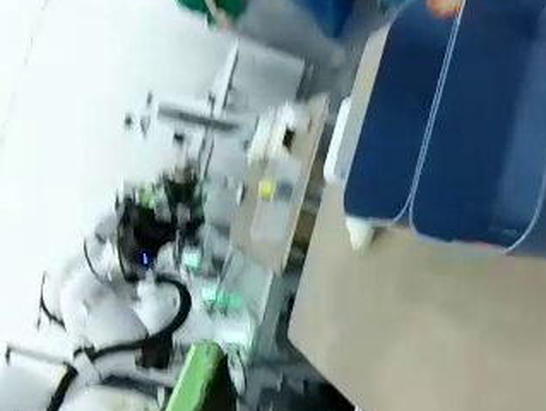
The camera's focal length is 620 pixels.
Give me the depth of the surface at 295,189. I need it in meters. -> 2.246m
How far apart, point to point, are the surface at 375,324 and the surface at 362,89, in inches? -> 18.4in
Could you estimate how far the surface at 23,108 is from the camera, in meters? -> 4.355m
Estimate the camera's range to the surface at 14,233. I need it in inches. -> 174.7in
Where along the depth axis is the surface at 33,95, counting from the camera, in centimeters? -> 436.7cm
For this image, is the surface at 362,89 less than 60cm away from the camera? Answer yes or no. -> no
